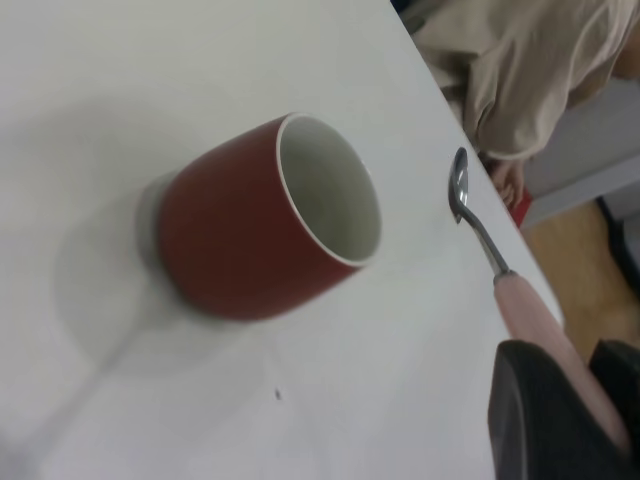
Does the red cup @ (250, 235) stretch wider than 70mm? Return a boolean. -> True
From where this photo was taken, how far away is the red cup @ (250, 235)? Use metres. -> 0.27m
